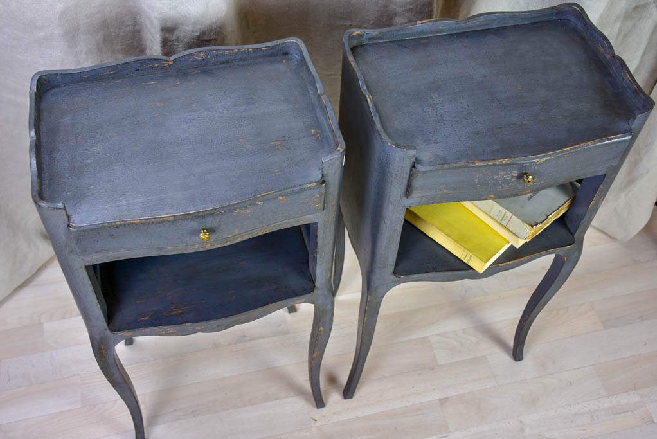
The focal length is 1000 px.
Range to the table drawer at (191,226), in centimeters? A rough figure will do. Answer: 124 cm.
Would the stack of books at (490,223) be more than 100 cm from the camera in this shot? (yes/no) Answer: Yes.
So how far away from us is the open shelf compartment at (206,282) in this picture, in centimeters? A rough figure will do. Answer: 144 cm.
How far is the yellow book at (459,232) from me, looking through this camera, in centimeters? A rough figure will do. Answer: 150 cm.
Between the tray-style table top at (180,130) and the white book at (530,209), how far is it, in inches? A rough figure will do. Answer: 21 in.
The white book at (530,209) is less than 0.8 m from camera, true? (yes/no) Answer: No.
